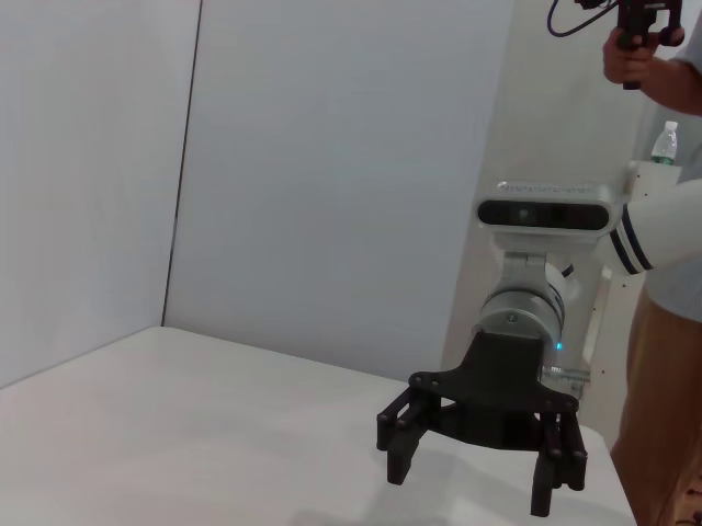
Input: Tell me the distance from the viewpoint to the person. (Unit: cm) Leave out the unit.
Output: 111.3
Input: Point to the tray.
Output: Tray not found
